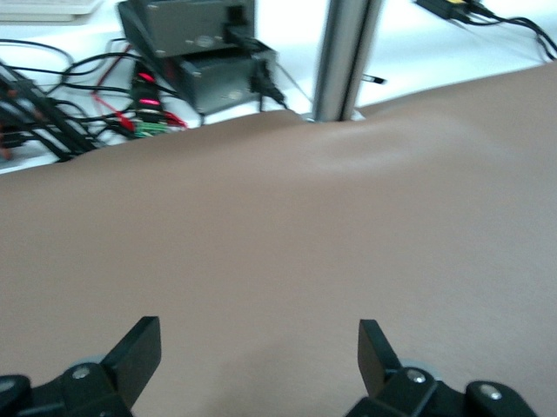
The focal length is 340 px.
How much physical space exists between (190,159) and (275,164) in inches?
3.45

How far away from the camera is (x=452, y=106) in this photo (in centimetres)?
44.9

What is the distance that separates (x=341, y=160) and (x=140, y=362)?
283 mm

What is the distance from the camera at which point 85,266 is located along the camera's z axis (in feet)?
0.85

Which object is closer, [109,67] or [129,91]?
[129,91]

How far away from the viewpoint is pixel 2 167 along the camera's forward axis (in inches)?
13.51

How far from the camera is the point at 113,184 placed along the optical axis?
0.32 metres

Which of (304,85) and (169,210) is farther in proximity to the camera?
(304,85)

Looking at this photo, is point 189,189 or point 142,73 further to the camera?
point 142,73

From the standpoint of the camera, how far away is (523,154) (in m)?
0.39

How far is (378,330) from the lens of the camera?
138 millimetres

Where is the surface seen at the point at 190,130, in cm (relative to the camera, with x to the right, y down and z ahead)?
(-10.2, -9.1, 37.6)

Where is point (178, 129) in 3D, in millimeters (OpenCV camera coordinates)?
(-122, -98, 400)

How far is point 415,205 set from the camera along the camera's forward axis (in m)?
0.32

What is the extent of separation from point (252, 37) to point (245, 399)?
38.7cm

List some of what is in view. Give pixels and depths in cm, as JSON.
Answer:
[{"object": "metal post", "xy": [346, 56], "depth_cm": 34.1}]

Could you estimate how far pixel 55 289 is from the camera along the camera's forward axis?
24.5 centimetres

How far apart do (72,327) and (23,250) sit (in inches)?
3.39
